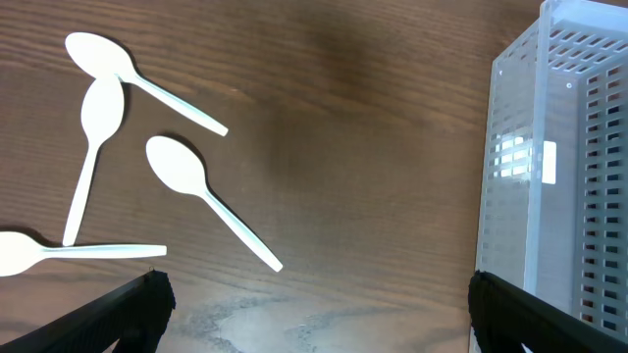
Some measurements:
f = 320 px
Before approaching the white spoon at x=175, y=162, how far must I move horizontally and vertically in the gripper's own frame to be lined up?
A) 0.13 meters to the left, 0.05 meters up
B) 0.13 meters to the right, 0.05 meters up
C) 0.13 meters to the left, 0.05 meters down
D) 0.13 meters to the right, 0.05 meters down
C

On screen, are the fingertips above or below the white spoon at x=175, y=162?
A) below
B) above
A

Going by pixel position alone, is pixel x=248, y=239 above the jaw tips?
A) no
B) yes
B

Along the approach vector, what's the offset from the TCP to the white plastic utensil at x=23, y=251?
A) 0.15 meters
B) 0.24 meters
A

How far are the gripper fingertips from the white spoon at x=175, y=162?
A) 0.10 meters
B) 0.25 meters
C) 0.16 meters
B

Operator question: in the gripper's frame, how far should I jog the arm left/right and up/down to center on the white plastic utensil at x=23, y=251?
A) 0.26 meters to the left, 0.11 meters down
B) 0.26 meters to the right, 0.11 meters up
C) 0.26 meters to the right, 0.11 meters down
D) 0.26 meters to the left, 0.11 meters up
A

